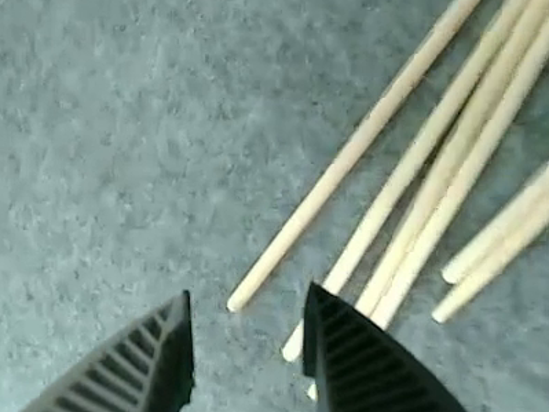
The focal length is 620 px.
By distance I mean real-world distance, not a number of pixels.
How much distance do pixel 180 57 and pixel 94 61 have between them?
1.65 inches

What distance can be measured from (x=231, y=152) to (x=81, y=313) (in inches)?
3.74

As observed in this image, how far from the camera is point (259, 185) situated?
214 mm

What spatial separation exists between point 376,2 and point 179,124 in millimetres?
82

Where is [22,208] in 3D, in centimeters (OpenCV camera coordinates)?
(-10.9, 0.1, 26.6)

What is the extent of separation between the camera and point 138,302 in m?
0.239

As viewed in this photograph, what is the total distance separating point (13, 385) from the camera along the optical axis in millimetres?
271

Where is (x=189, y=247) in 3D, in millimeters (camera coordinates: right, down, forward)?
(-31, 15, 228)

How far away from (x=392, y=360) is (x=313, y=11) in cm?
13.5

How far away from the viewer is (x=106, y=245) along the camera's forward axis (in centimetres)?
24.5

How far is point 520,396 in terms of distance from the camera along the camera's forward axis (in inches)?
6.98

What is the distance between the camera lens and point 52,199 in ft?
0.846

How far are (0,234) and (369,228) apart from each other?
16.9 centimetres

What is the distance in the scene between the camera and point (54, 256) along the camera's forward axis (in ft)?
0.847

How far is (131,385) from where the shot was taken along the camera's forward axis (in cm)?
9.8

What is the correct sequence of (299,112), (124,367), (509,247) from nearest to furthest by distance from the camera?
(124,367), (509,247), (299,112)

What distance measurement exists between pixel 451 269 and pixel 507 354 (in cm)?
2.8

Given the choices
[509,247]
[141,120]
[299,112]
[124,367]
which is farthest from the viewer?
[141,120]

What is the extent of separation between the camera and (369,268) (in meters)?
0.197

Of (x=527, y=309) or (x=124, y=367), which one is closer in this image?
(x=124, y=367)

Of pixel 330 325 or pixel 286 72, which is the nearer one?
pixel 330 325

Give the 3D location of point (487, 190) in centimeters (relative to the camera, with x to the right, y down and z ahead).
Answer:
(6.1, -0.4, 18.1)
